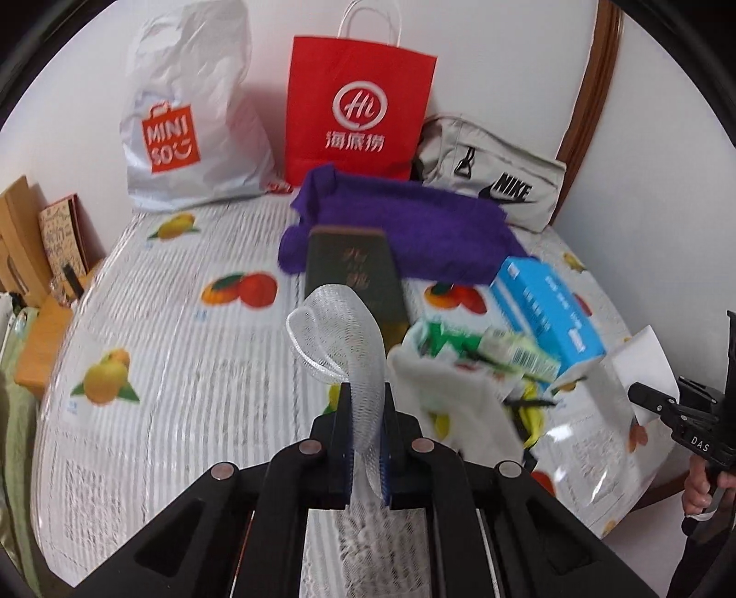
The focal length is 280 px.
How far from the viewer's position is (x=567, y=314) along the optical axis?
255 mm

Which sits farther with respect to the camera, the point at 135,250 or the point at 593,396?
the point at 135,250

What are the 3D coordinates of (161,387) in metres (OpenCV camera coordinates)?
(-0.174, 0.059, 0.194)

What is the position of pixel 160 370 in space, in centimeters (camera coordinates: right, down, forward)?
(-18.1, 4.5, 20.3)

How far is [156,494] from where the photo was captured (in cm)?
13.7

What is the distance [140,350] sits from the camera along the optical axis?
0.209 m

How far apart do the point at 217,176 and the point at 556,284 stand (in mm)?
477

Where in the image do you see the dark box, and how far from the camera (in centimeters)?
(353, 272), 22.7 centimeters

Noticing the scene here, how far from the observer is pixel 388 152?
0.425 meters

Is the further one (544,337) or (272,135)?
(272,135)

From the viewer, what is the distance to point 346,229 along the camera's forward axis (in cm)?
26.7

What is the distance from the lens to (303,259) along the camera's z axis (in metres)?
0.293

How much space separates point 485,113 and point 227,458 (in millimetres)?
755

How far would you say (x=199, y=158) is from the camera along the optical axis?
289 mm

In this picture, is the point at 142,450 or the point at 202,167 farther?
the point at 202,167

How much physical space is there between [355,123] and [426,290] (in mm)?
298

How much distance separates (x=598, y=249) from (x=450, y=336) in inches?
25.21

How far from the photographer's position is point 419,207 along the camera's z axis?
17.79 inches
